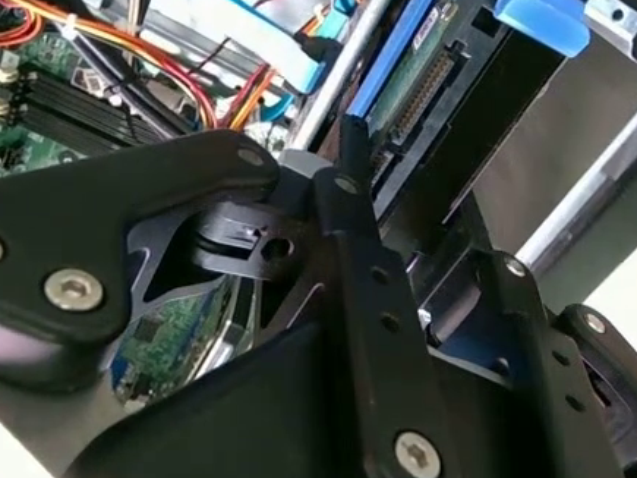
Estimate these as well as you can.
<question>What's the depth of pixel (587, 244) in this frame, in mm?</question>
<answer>Approx. 171 millimeters</answer>
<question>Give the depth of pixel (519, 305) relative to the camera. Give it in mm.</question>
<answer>Approx. 110 millimeters</answer>
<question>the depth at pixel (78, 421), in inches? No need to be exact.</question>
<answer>Approx. 3 inches</answer>
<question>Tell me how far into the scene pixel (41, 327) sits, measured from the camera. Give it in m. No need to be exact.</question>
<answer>Approx. 0.06 meters</answer>
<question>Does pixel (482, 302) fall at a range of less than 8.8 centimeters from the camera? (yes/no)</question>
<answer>No</answer>
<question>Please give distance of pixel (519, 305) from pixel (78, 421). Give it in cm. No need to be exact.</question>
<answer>Approx. 8 centimeters</answer>
